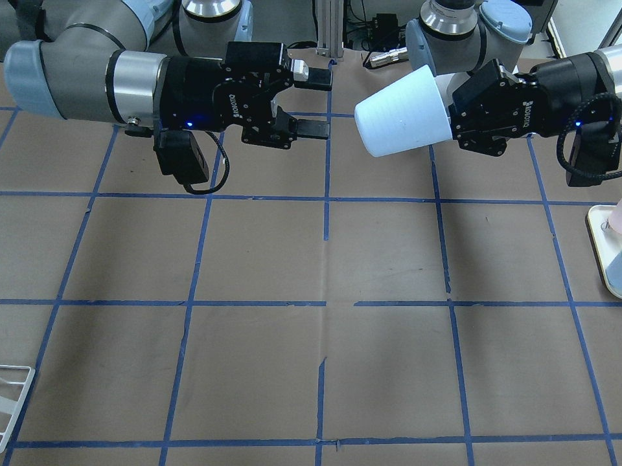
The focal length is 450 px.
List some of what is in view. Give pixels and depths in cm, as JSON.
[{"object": "aluminium frame post", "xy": [330, 13], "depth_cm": 109.2}]
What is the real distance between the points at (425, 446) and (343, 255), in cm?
37.5
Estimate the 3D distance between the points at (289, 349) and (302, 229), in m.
0.25
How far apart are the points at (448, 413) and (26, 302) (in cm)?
78.4
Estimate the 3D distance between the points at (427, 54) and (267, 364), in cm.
67.8
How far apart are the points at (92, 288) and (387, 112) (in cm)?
69.8
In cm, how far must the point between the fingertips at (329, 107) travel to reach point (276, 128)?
6.7
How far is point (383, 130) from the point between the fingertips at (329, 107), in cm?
8.6
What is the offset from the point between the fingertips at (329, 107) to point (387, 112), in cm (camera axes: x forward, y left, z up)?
-5.8, -6.0, -2.1
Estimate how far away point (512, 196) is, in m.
0.99
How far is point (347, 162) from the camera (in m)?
1.02
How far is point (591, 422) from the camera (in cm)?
76.6
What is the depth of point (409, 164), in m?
1.03
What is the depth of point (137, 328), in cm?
81.3
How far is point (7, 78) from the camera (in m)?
0.44
